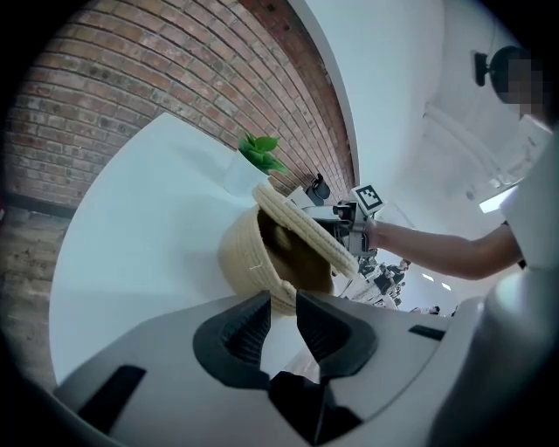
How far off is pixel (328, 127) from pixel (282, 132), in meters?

0.403 m

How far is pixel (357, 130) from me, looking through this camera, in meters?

0.784 m

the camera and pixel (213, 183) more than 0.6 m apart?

no

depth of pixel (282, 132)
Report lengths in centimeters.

71.7 cm

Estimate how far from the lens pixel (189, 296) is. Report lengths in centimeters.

11.9 cm

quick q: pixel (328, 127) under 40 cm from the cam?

no

